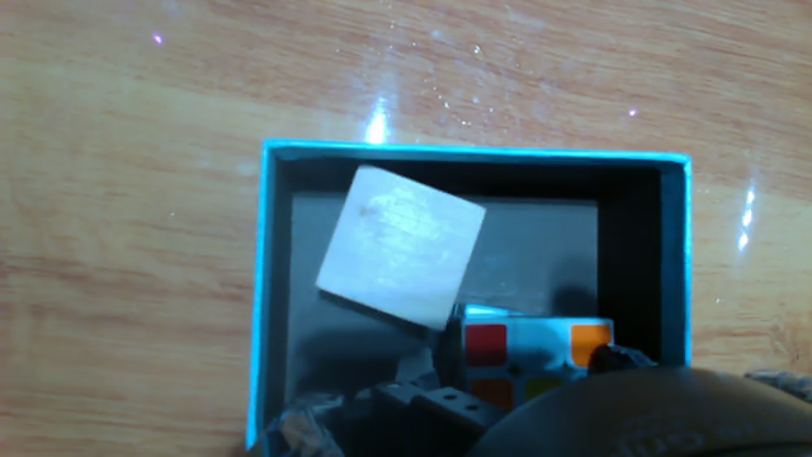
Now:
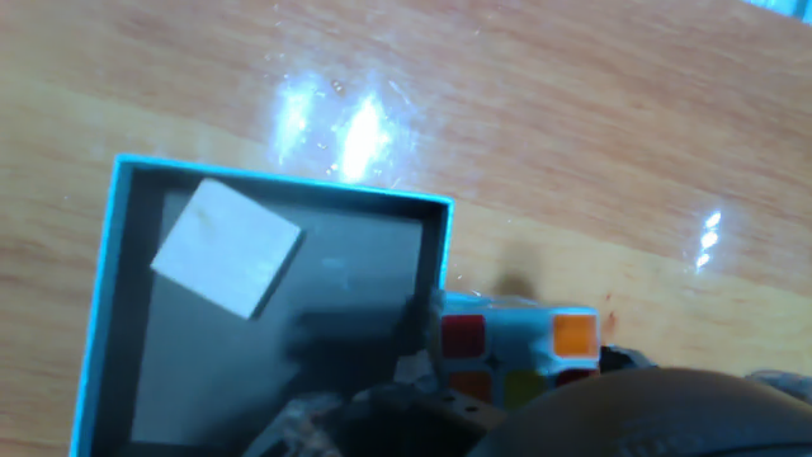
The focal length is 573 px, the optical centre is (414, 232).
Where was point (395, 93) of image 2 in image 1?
[544, 50]
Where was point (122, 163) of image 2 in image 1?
[270, 150]
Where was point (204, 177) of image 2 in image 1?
[359, 162]
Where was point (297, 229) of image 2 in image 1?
[482, 211]
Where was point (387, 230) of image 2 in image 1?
[556, 216]
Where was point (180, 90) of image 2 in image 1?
[293, 74]
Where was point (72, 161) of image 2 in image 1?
[175, 172]
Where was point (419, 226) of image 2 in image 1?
[593, 208]
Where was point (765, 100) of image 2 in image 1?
out of view
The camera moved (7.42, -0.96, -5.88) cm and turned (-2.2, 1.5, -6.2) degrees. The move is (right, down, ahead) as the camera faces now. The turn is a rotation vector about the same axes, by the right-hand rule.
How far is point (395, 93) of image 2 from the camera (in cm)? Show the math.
In image 1: (544, 50)
Lens distortion: small
Corrected for the turn = (544, 50) rotated by (2.2, -1.5, 6.2) degrees = (550, 41)
Disparity in x = 550 - 395 = 155 px
Pixels from centre = 550 - 414 = 136 px
Depth = (focal length * move right - pixels from centre * move ahead) / disparity = (573 * 7.42 - 136 * (-5.88)) / 155 = (4251.66 - (-799.68)) / 155 = 5051.34 / 155 = 32.6 cm
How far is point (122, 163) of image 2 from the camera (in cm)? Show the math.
In image 1: (270, 150)
Lens distortion: small
Corrected for the turn = (270, 150) rotated by (2.2, -1.5, 6.2) degrees = (264, 111)
Disparity in x = 264 - 122 = 142 px
Pixels from centre = 264 - 414 = -150 px
Depth = (focal length * move right - pixels from centre * move ahead) / disparity = (573 * 7.42 - (-150) * (-5.88)) / 142 = (4251.66 - 882) / 142 = 3369.66 / 142 = 23.7 cm
